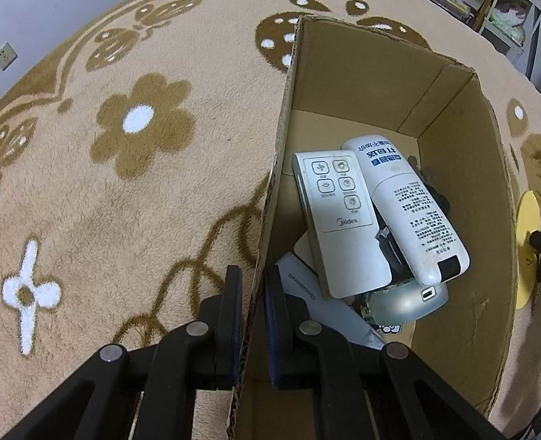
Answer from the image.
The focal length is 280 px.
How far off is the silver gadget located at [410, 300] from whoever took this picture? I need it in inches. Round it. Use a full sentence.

Looking through the camera, the silver gadget located at [410, 300] is about 6 inches away.

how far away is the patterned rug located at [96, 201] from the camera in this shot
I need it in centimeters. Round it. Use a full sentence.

The distance from the camera to the patterned rug located at [96, 201] is 21 centimeters.

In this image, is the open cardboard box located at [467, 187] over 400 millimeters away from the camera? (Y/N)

N

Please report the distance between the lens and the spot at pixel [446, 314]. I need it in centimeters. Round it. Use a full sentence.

Measured from the camera, the spot at pixel [446, 314] is 17 centimeters away.

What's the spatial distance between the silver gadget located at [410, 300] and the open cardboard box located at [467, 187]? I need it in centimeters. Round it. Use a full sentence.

The real-world distance between the silver gadget located at [410, 300] and the open cardboard box located at [467, 187] is approximately 9 centimeters.

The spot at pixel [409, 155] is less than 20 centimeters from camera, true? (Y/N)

N

